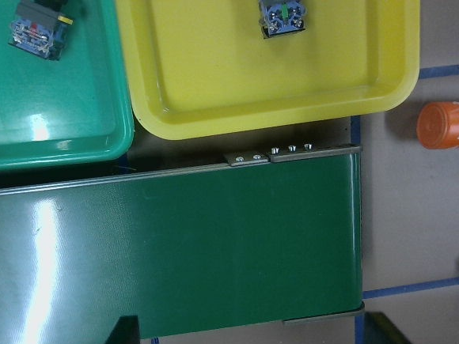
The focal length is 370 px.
How far forward is the orange cylinder, measured from the fingertips along where the gripper points?
[A] 3 inches [B] 7 inches
B
How far must the end effector travel sideways and vertically to aim directly at the orange cylinder?
[A] 8 inches to the left, 4 inches down [B] 8 inches to the left, 4 inches up [C] 8 inches to the right, 4 inches up [D] 8 inches to the right, 4 inches down
C
